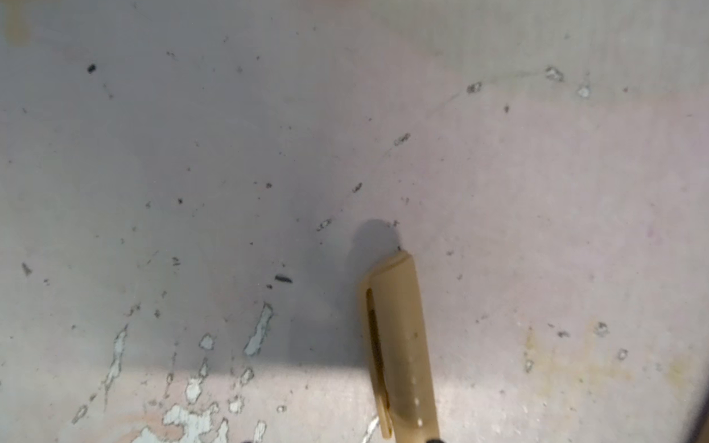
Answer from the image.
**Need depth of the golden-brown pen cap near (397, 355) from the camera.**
10.4 centimeters.

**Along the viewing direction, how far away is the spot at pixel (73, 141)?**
Its depth is about 10.1 centimeters.

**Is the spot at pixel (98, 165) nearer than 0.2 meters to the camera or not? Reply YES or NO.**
YES

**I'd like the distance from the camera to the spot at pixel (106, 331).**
Around 11.0 centimeters.

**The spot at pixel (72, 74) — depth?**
Roughly 9.8 centimeters from the viewpoint.

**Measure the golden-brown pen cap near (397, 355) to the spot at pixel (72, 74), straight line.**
Roughly 11.1 centimeters in a straight line.

